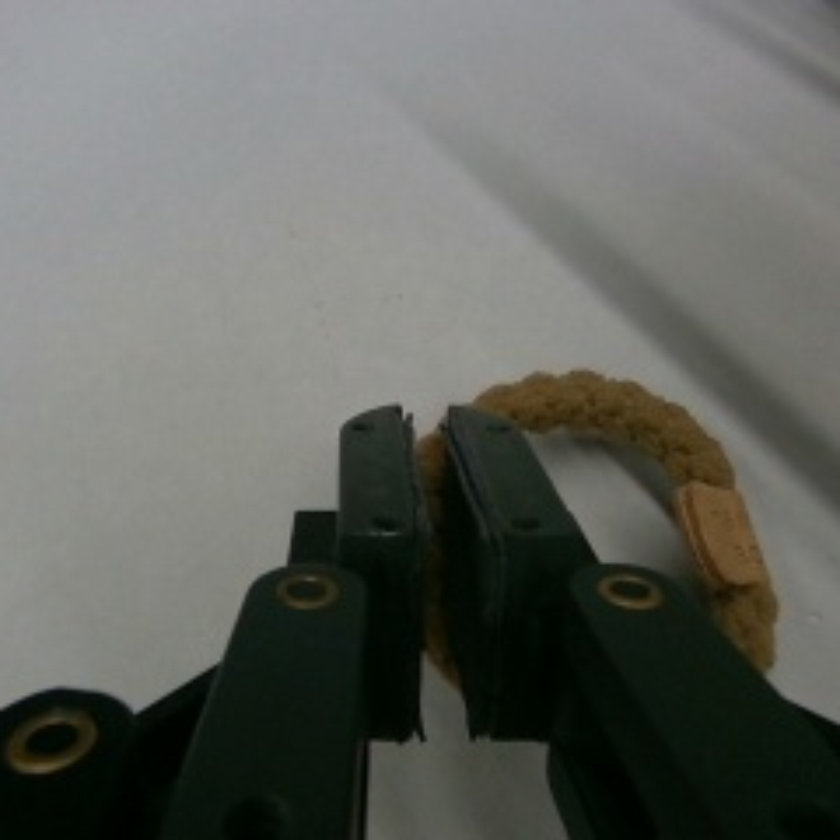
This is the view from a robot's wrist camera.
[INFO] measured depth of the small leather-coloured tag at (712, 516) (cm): 8.7
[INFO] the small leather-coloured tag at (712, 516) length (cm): 1.2
